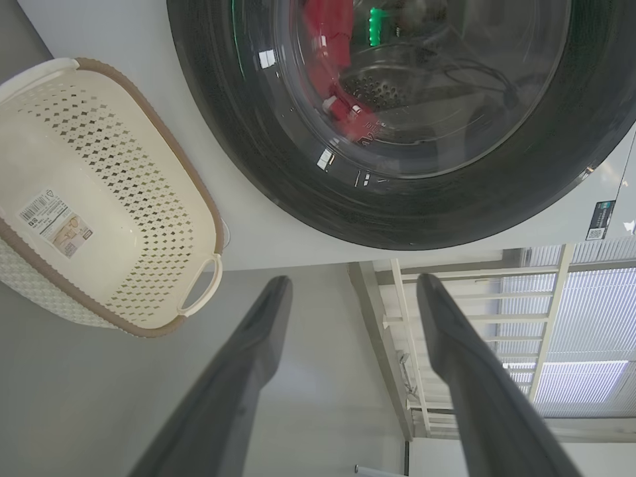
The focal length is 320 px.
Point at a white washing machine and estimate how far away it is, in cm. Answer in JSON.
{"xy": [95, 26], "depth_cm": 36.5}
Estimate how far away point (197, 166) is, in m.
0.476
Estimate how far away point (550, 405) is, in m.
2.649
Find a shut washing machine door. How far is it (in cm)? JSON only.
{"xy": [299, 165], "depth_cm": 41.5}
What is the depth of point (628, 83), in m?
0.299
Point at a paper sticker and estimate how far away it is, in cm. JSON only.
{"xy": [54, 222], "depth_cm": 40.9}
